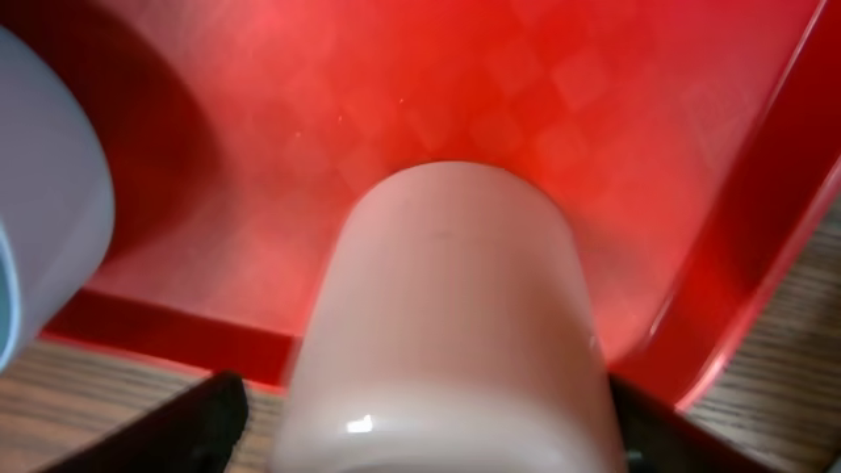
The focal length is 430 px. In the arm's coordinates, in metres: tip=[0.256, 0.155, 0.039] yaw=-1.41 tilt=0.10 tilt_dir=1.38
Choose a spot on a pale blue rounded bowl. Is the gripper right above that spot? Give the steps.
Pale blue rounded bowl: pixel (46, 210)
Where the gripper would land: (430, 283)
Offset right in the image ≈ -0.099 m
Offset up in the image ≈ 0.032 m
Image right, in the arm's axes = (cos(yaw), sin(yaw)) = (cos(-1.41), sin(-1.41)) = (0.160, -0.987)
Image up, in the arm's axes = (-sin(yaw), cos(yaw)) = (0.987, 0.160)
Move = offset right × image right + offset up × image up = -0.099 × (0.160, -0.987) + 0.032 × (0.987, 0.160) = (0.016, 0.103) m
Goal = tip + move = (0.256, 0.155) + (0.016, 0.103) = (0.272, 0.258) m
Distance to move = √(0.016² + 0.103²) = 0.104 m
Lined up (within 0.02 m)? 0.104 ≥ 0.02, so no
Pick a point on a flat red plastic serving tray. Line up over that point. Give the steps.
Flat red plastic serving tray: pixel (396, 104)
Where the gripper would land: (430, 283)
Offset right in the image ≈ -0.010 m
Offset up in the image ≈ 0.056 m
Image right, in the arm's axes = (cos(yaw), sin(yaw)) = (cos(-1.41), sin(-1.41)) = (0.160, -0.987)
Image up, in the arm's axes = (-sin(yaw), cos(yaw)) = (0.987, 0.160)
Move = offset right × image right + offset up × image up = -0.010 × (0.160, -0.987) + 0.056 × (0.987, 0.160) = (0.054, 0.019) m
Goal = tip + move = (0.256, 0.155) + (0.054, 0.019) = (0.310, 0.174) m
Distance to move = √(0.054² + 0.019²) = 0.057 m
Lined up already (within 0.02 m)? 0.057 ≥ 0.02, so no
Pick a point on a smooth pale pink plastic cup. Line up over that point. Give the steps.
Smooth pale pink plastic cup: pixel (447, 315)
Where the gripper would land: (430, 283)
Offset right in the image ≈ 0.006 m
Offset up in the image ≈ 0.027 m, ignoring height (the point only appears below the landing spot because of the viewpoint)
Image right, in the arm's axes = (cos(yaw), sin(yaw)) = (cos(-1.41), sin(-1.41)) = (0.160, -0.987)
Image up, in the arm's axes = (-sin(yaw), cos(yaw)) = (0.987, 0.160)
Move = offset right × image right + offset up × image up = 0.006 × (0.160, -0.987) + 0.027 × (0.987, 0.160) = (0.028, -0.002) m
Goal = tip + move = (0.256, 0.155) + (0.028, -0.002) = (0.284, 0.153) m
Distance to move = √(0.028² + (-0.002)²) = 0.028 m
Lined up already (within 0.02 m)? 0.028 ≥ 0.02, so no
